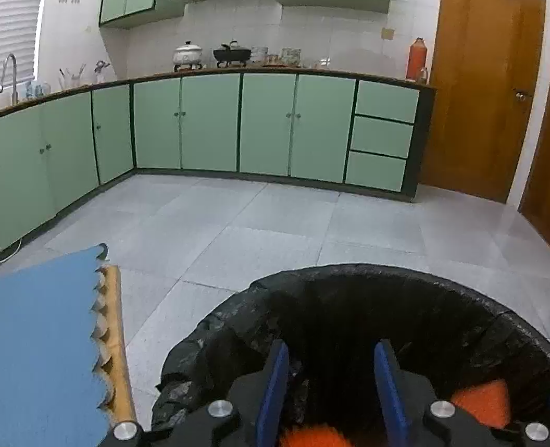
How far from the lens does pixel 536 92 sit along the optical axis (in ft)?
5.844

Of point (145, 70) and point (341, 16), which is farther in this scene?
point (145, 70)

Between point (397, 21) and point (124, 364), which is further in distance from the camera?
point (397, 21)

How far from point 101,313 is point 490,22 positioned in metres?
2.837

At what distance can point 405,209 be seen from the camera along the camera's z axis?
187.8 cm

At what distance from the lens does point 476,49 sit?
184.3 centimetres

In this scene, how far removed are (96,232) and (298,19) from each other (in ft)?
6.713

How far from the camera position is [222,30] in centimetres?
233.5

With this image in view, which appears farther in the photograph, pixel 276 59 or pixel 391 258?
pixel 276 59

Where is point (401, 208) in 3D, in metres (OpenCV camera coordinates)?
(0.774, -0.106, 1.876)

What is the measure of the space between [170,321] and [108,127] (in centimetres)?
174.0

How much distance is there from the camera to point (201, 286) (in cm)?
114.9

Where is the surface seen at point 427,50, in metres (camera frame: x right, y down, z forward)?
(1.064, -1.369, 1.985)

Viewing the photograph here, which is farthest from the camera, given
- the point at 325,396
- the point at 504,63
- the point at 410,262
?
the point at 504,63

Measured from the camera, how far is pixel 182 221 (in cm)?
165.0

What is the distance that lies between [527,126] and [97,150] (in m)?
3.269

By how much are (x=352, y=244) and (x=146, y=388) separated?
3.525 feet

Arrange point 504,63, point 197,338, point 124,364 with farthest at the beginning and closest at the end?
1. point 504,63
2. point 124,364
3. point 197,338

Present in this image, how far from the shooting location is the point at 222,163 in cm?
224.6

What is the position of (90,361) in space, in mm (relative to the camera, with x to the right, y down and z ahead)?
(-155, 102, 212)

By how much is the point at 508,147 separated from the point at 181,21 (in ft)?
9.792

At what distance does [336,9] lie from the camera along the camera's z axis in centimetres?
204.9

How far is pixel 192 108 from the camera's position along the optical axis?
2.130 metres
